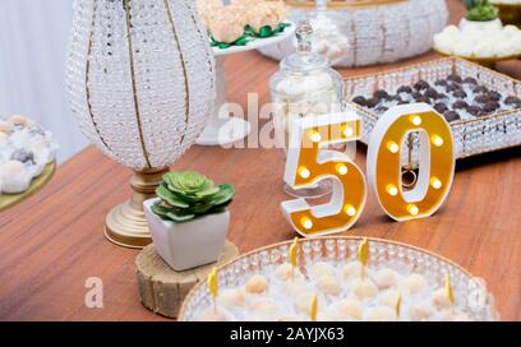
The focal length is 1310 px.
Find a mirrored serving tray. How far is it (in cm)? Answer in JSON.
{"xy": [469, 129], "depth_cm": 172.2}
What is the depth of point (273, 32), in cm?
185.5
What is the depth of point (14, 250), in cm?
156.0
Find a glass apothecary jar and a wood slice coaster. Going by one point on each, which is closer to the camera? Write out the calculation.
Glass apothecary jar: pixel (304, 95), depth ≈ 167.0 cm
Wood slice coaster: pixel (170, 281), depth ≈ 139.7 cm
Compare the depths: 139.7 < 167.0
Answer: wood slice coaster
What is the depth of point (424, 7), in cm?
225.7
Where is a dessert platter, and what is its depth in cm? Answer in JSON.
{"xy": [340, 285], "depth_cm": 131.5}
